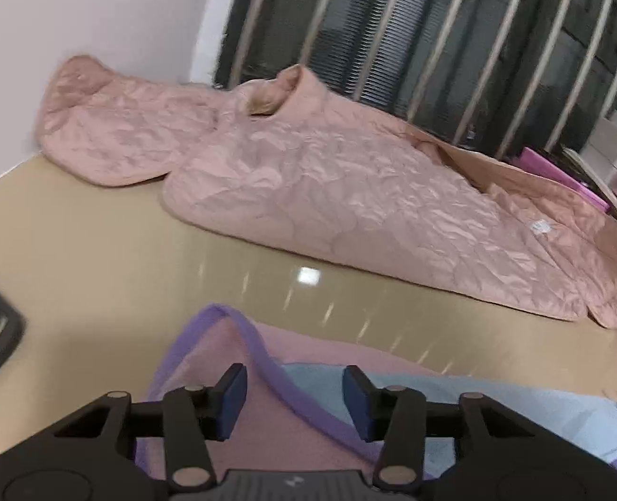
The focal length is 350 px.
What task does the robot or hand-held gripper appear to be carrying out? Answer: Handling or folding cloth.
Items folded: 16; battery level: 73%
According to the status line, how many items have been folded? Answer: The status line states that 16 items have been folded.
From the camera, how far is the surface at (292, 106)? I need it in centimetres. Answer: 63.8
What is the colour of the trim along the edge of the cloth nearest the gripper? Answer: Purple.
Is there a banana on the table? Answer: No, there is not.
